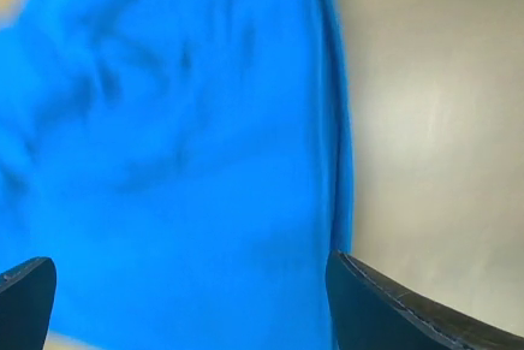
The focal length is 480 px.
To reach the blue cloth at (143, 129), the hand has to go left.
